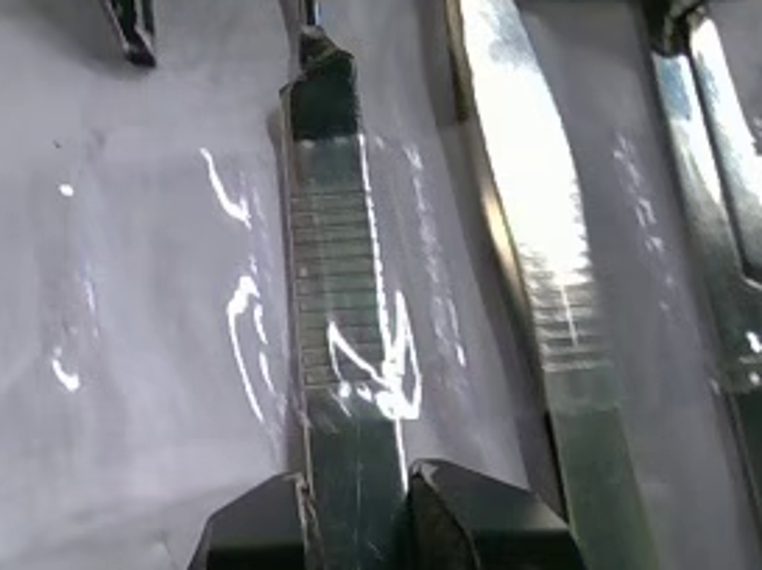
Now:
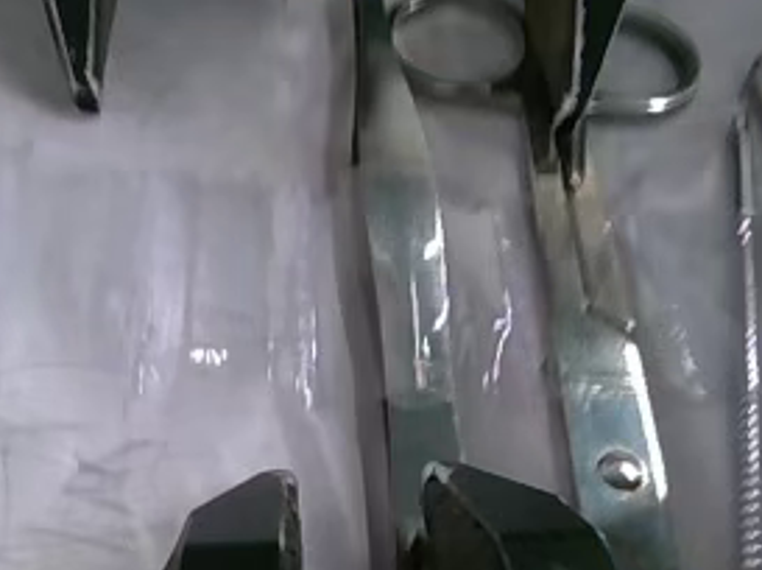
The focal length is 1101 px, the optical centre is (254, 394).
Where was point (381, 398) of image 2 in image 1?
[541, 412]
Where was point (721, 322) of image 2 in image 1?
out of view
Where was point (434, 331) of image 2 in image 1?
[585, 320]
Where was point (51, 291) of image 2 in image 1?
[172, 341]
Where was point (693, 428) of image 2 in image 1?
out of view
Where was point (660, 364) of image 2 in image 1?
out of view
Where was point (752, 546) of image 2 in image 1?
out of view
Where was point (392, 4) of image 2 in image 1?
out of view
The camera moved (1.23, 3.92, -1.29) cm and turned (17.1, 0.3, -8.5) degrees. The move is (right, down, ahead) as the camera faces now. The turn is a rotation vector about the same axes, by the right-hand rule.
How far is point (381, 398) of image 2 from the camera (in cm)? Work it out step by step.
Same point in image 1: (541, 412)
Lens distortion: small
Without the rotation = (541, 412) rotated by (-17.1, -0.3, 8.5) degrees = (520, 797)
Disparity in y = 797 - 398 = 399 px
Pixels from centre = 797 - 394 = 403 px
Depth = (focal length * move down - pixels from centre * move ahead) / disparity = (1101 * 3.92 - 403 * (-1.29)) / 399 = (4315.92 - (-519.87)) / 399 = 4835.79 / 399 = 12.1 cm
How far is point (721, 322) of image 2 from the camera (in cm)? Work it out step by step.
Same point in image 1: out of view, so can't triangulate
Estimated depth ≈ 12.5 cm
